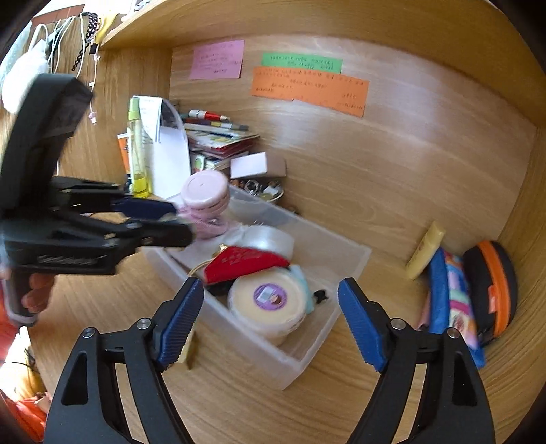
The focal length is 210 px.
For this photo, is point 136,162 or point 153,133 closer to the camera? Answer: point 153,133
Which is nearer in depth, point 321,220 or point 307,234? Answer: point 307,234
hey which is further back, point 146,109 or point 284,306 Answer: point 146,109
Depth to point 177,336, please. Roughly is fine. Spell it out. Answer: seven centimetres
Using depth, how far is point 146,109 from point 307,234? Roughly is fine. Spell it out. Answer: thirty-four centimetres
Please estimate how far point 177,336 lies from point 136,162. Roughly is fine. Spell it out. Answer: forty-one centimetres
